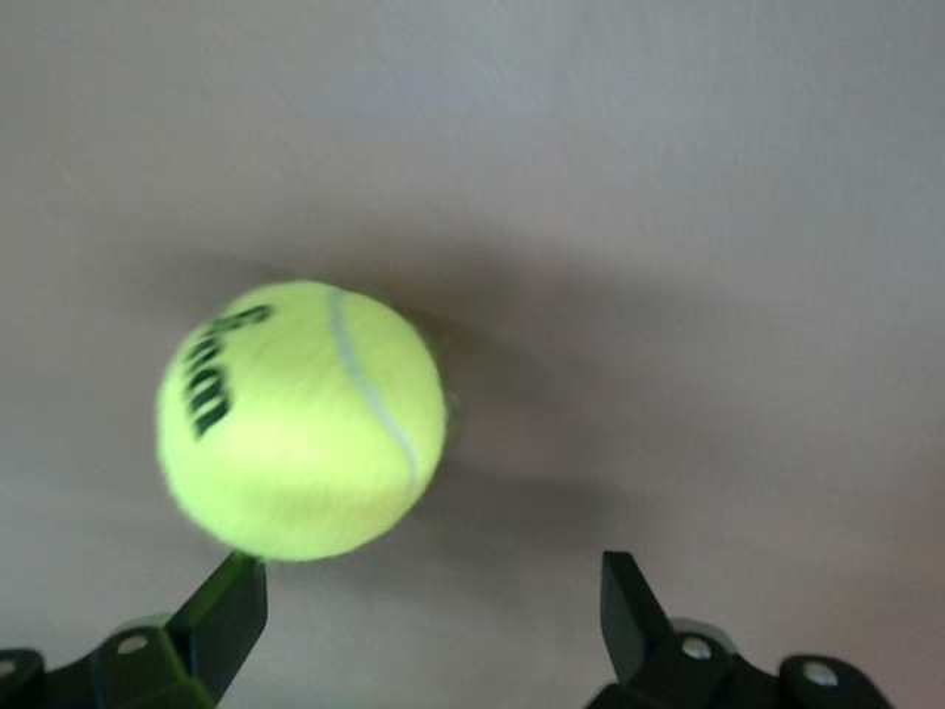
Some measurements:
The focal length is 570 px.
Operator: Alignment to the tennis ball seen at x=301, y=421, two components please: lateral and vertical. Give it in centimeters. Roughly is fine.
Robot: left 2, up 5
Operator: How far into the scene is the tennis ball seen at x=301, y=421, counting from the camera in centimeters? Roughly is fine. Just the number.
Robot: 11
